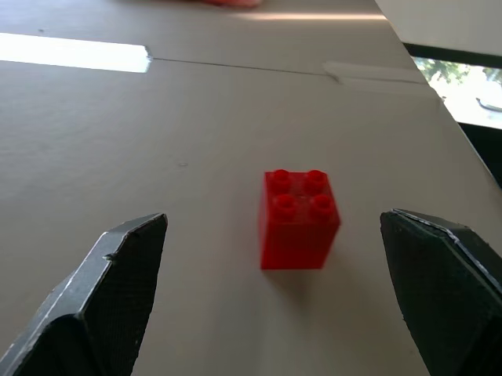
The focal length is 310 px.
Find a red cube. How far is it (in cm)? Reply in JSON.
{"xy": [298, 218], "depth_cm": 12.9}
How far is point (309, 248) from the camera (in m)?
0.140
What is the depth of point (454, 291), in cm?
6.6
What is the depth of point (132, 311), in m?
0.072
